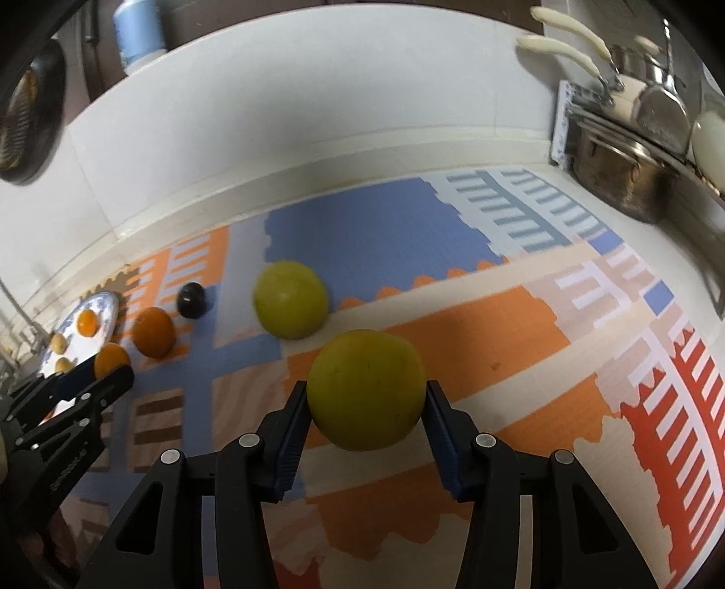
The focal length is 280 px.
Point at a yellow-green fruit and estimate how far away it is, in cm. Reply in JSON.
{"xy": [366, 381], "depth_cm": 9.1}
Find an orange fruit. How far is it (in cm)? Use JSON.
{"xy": [152, 332], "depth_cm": 16.4}
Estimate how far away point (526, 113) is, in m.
0.31
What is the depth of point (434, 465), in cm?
11.9
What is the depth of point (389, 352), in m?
0.10
